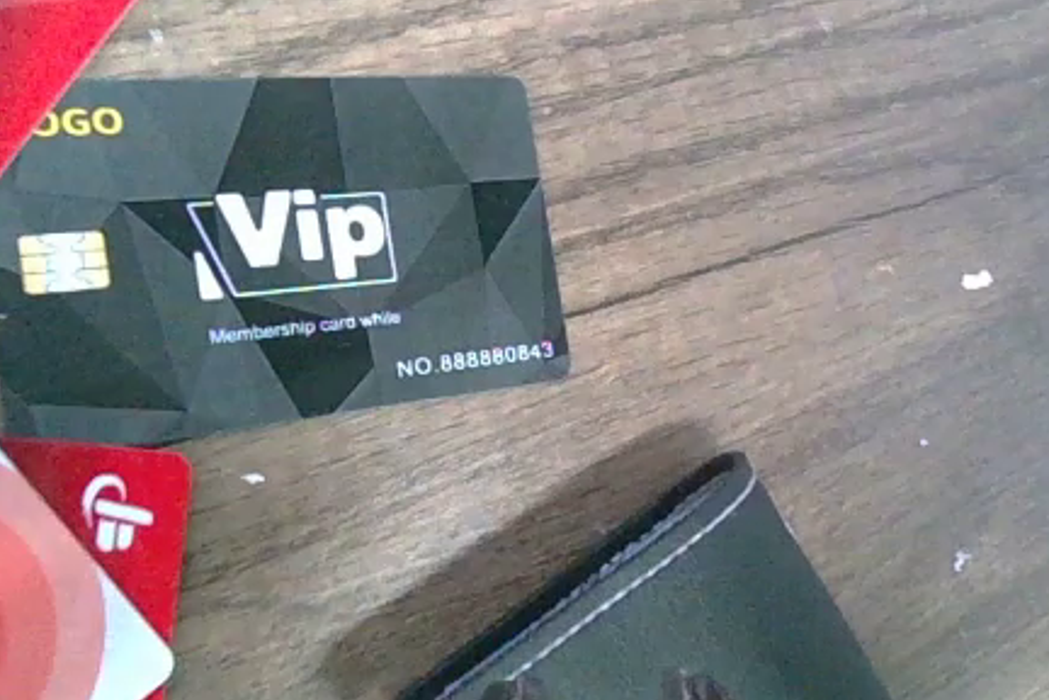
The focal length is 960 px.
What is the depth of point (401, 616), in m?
0.150
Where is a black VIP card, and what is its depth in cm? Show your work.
Pixel: (219, 256)
Opposite edges: (239, 80), (293, 419)
Size in the image = sqrt((293 - 239)^2 + (419 - 80)^2) = 343 px
True size ≈ 5.3 cm
Depth = focal length * true size / size in the image = 960 * 5.3 / 343 = 14.8 cm
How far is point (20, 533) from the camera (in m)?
0.129
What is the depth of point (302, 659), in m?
0.144
